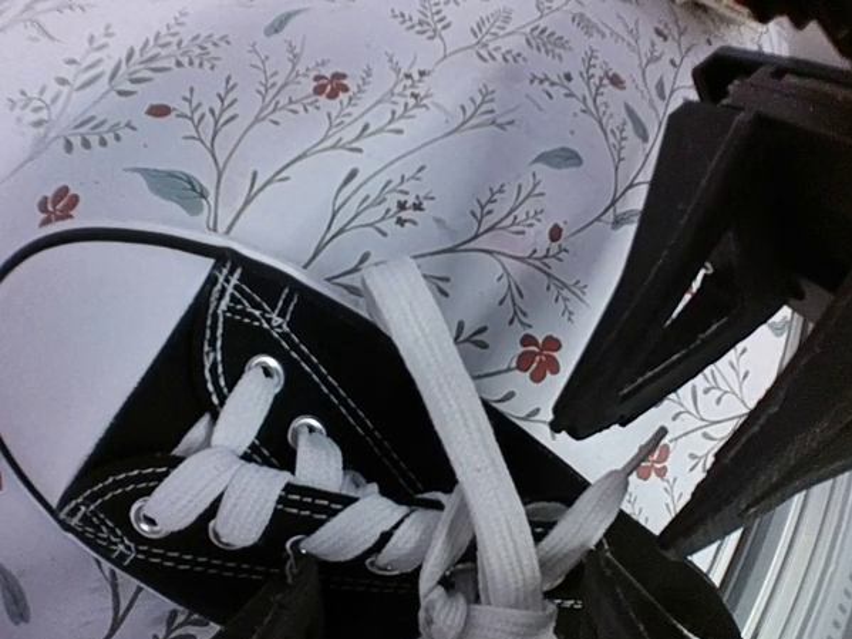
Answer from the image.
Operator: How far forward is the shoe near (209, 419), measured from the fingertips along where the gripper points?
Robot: Along the gripper's pointing direction, the shoe near (209, 419) lies ahead of the fingertips by 1.3cm.
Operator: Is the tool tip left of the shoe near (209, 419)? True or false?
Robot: false
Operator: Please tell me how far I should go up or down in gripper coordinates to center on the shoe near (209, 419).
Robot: The up/down offset of the shoe near (209, 419) from the tool axis, in the end effector's frame, is 3.2cm up.
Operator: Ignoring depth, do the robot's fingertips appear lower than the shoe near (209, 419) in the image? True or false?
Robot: True.
